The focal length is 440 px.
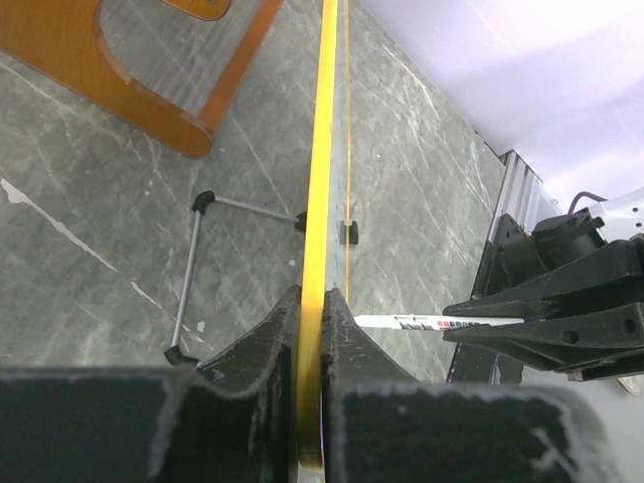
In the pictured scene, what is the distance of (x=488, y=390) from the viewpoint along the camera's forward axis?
0.034 m

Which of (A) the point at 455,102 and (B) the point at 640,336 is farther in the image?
(A) the point at 455,102

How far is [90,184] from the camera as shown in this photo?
1.114 feet

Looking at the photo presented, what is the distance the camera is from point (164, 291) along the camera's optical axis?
1.117 feet

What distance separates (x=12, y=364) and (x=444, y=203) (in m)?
0.519

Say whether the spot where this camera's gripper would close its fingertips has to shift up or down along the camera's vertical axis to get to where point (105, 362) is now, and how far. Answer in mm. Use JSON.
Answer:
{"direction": "down", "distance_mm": 65}

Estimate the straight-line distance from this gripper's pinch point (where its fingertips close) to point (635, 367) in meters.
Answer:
0.210

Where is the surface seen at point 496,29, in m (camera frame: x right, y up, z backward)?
(0.285, 0.345, -0.695)

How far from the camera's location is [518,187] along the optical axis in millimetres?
766

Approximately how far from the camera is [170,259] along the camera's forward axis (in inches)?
13.90

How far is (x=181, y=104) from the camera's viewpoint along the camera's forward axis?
419 millimetres

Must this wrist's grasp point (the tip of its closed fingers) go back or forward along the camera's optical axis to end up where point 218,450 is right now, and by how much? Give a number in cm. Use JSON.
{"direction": "back", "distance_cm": 10.5}

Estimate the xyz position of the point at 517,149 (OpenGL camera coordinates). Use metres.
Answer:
(0.372, 0.175, -0.812)

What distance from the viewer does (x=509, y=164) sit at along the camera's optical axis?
781 millimetres

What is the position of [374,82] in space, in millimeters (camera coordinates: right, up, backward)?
(78, 233, -631)

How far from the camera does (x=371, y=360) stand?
0.083 meters

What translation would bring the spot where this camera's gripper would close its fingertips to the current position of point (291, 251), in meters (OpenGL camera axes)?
(-0.028, 0.009, -0.276)

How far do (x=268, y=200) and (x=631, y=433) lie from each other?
0.697 m

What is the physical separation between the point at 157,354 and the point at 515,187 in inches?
26.13

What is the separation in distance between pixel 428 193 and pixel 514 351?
34.3 centimetres

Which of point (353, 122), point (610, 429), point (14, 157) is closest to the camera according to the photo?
point (14, 157)

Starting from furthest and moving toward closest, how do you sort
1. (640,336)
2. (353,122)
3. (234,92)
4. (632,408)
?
(632,408), (353,122), (234,92), (640,336)

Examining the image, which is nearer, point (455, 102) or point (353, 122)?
point (353, 122)

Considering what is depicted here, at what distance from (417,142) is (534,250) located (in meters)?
0.224

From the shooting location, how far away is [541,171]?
0.819 m

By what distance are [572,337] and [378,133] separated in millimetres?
403

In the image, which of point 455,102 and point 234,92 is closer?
point 234,92
